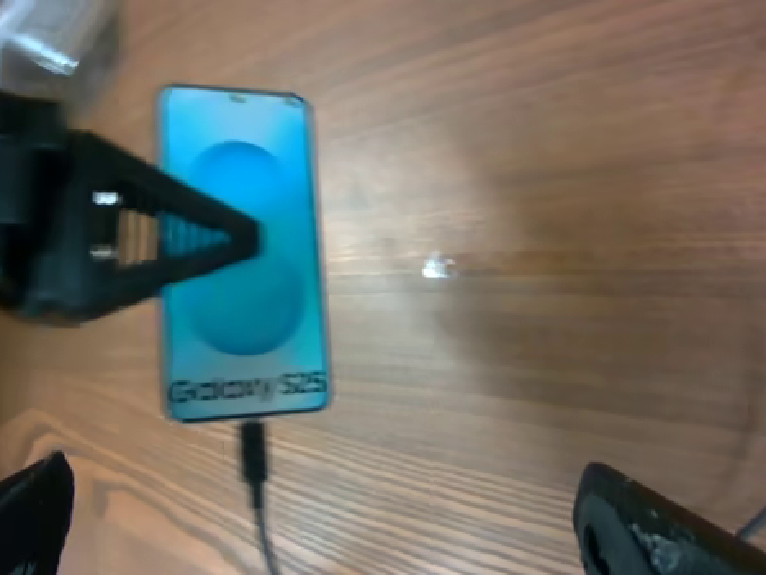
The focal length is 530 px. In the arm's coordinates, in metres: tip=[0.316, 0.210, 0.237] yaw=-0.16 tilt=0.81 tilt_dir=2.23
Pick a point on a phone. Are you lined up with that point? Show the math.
Phone: pixel (243, 279)
Spot straight below the gripper: (598, 388)
Error right in the picture ≈ -0.107 m
Error up in the picture ≈ 0.052 m
Picture right, in the arm's axes = (cos(yaw), sin(yaw)) = (cos(-0.16), sin(-0.16)) = (0.987, -0.159)
Picture up, in the arm's axes = (-sin(yaw), cos(yaw)) = (0.159, 0.987)
Move = error right × picture right + error up × picture up = -0.107 × (0.987, -0.159) + 0.052 × (0.159, 0.987) = (-0.097, 0.068) m
Goal = tip + move = (0.316, 0.210) + (-0.097, 0.068) = (0.219, 0.278) m
Length of the move = √((-0.097)² + 0.068²) = 0.118 m
Lined up (within 0.02 m)? 0.118 ≥ 0.02, so no
